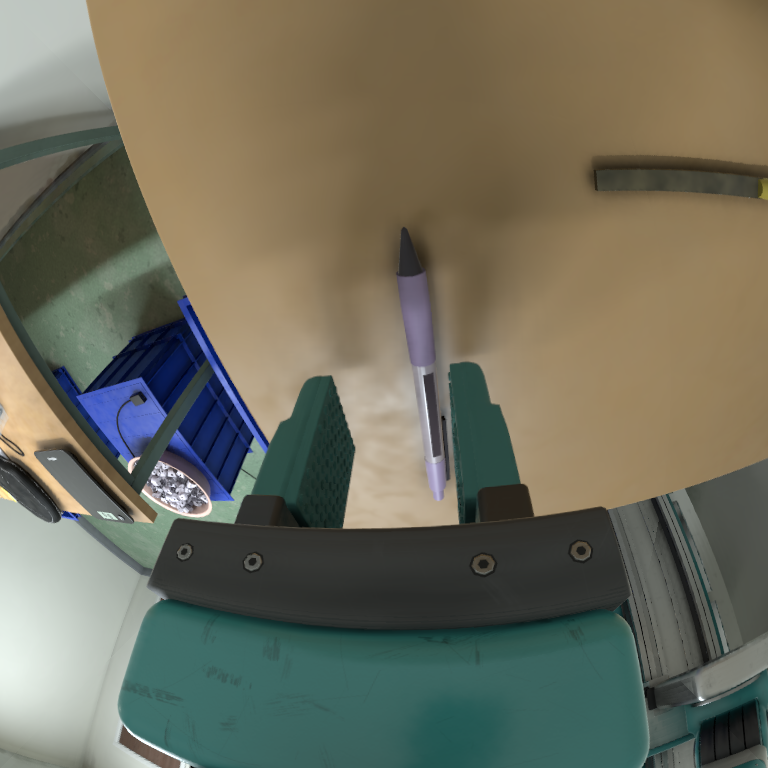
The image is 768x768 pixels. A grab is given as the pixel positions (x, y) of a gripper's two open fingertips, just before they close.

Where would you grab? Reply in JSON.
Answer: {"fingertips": [[389, 397], [465, 390]]}

